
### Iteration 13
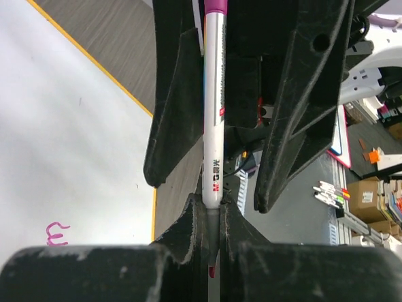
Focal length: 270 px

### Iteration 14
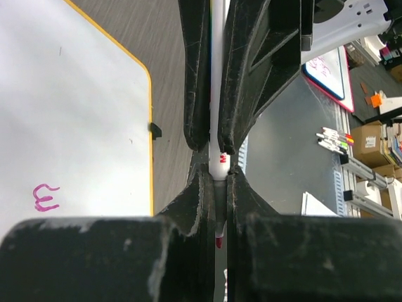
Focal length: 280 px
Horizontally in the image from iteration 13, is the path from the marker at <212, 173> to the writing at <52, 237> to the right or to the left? Left
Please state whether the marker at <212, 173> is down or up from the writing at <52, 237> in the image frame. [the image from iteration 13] Up
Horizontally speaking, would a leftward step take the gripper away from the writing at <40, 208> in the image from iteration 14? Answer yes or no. No
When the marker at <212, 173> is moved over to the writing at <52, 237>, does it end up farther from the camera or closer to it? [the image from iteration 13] Farther
